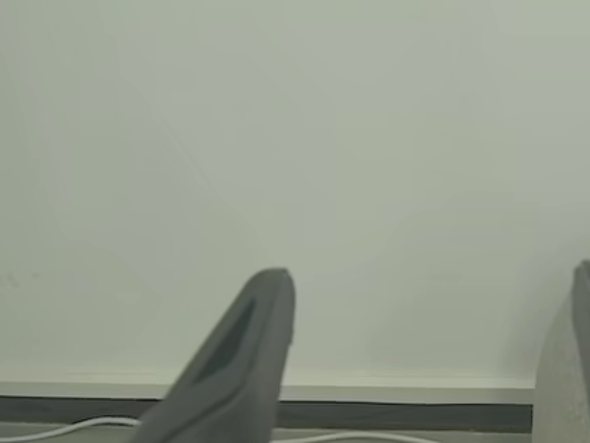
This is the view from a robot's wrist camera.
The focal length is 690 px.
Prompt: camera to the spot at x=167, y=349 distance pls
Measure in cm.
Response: The camera depth at the spot at x=167, y=349 is 80.4 centimetres.

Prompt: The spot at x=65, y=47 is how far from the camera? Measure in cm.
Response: From the lens, the spot at x=65, y=47 is about 62.8 centimetres away.

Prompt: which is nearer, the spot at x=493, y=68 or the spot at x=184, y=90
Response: Looking at the spot at x=493, y=68 and the spot at x=184, y=90, what sits nearer the lens is the spot at x=493, y=68.

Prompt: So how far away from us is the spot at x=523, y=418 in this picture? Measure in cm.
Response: The camera sees the spot at x=523, y=418 at a depth of 71.3 centimetres.

